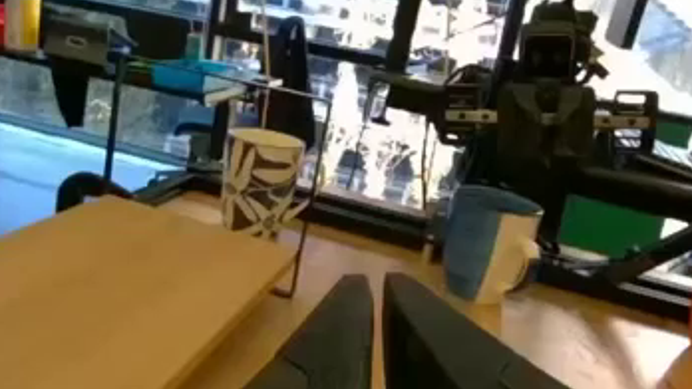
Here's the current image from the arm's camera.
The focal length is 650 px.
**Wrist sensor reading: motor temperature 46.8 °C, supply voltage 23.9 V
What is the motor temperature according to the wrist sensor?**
The motor temperature is 46.8 °C.

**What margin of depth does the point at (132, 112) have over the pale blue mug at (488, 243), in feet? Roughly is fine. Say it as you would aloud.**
ten feet

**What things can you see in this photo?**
Two cups, a wooden board, a wire frame, a robot, windows and gripper fingers

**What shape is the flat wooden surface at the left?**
Flat with straight edges

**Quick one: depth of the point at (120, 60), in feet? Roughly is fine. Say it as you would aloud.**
seven feet

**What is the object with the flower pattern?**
It is a cup or mug with a dark and cream floral design.

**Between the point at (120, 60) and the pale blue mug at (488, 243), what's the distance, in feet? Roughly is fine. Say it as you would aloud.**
six feet

